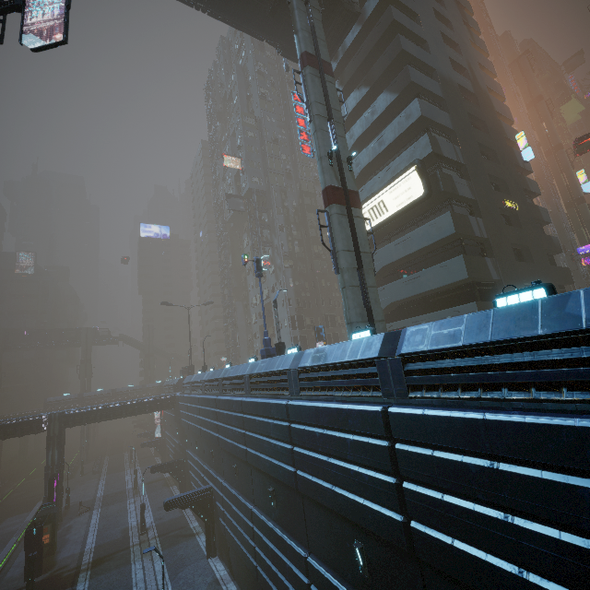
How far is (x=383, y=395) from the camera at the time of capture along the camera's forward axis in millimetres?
9047

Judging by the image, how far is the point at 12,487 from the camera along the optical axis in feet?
171

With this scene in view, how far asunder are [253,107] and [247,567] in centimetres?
6172

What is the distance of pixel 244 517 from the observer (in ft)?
59.1

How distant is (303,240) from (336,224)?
34.9 metres

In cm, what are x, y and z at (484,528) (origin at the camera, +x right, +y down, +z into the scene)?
(393, 485, 612)

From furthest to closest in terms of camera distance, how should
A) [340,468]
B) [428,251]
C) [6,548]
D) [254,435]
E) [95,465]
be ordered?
[95,465] > [6,548] > [428,251] > [254,435] > [340,468]

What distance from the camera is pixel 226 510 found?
2094 cm

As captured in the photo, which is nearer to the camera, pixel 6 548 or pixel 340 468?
pixel 340 468

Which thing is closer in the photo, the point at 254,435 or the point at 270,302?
the point at 254,435

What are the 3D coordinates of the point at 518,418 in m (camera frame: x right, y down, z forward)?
(4.27, 2.37, 5.63)

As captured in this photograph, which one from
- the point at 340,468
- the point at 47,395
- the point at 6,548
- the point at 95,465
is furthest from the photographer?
the point at 47,395

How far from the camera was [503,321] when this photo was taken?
6547 millimetres

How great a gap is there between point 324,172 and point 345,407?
1170 cm

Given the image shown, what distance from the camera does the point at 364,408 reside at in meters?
9.15

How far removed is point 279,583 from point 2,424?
113ft

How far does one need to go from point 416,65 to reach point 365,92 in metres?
4.13

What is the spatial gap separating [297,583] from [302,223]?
45.0 m

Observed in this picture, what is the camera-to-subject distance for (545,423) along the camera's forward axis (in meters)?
5.25

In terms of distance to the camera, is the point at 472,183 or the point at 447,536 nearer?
the point at 447,536

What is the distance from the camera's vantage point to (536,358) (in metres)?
5.75

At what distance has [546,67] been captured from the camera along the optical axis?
65500 millimetres

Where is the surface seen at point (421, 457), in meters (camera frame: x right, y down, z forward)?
(3.18, 4.08, 7.40)
